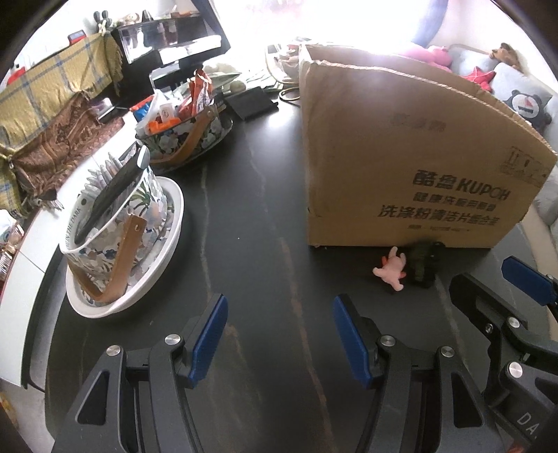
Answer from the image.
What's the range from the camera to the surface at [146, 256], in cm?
19.7 centimeters, roughly.

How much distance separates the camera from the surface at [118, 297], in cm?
Depth: 16.0 centimeters.

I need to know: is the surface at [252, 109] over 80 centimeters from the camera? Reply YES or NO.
NO

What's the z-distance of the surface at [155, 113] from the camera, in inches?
The camera is 9.9 inches from the surface at [155, 113].

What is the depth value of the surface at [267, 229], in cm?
It's about 21.4 centimeters away.

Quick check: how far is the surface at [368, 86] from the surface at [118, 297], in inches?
Close to 9.7 inches.

